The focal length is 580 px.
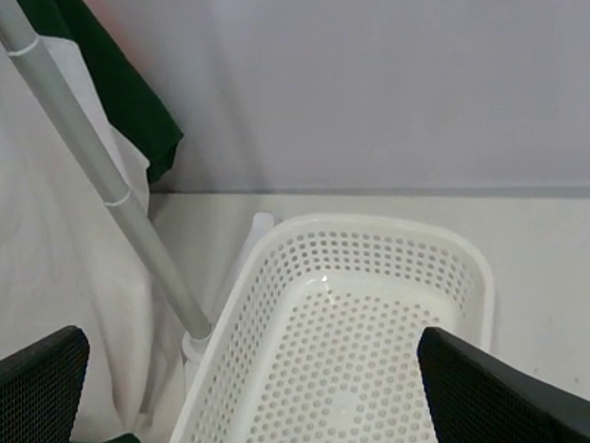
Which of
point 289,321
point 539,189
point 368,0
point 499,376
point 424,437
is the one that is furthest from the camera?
point 539,189

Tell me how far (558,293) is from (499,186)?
0.168 metres

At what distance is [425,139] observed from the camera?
68.7cm

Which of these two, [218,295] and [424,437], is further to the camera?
[218,295]

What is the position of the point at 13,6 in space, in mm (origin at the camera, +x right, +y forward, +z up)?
(-157, 320, 120)

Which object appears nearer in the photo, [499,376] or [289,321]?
[499,376]

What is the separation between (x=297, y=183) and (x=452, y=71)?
24.6 centimetres

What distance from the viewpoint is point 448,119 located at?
663mm

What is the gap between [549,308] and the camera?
59.2cm

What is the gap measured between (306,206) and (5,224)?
16.69 inches

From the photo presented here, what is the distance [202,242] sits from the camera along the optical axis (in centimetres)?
73.5

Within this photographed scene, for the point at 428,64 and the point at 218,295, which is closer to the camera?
the point at 428,64

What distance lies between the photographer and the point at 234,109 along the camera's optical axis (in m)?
0.693

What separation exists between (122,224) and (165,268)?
0.067m

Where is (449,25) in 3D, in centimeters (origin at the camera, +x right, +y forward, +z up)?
(14.8, 58.0, 18.7)

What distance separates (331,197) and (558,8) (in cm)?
32.5

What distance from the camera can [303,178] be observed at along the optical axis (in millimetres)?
764

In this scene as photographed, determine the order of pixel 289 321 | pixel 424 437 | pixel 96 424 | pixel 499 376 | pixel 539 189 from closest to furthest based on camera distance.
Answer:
pixel 499 376, pixel 96 424, pixel 424 437, pixel 289 321, pixel 539 189

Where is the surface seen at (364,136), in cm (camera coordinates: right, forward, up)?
(8.1, 69.8, 10.0)

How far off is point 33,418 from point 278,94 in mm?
590

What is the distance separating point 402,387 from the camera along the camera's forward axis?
55.4 centimetres

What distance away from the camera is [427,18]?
57.6cm

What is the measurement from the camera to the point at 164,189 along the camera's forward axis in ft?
2.685
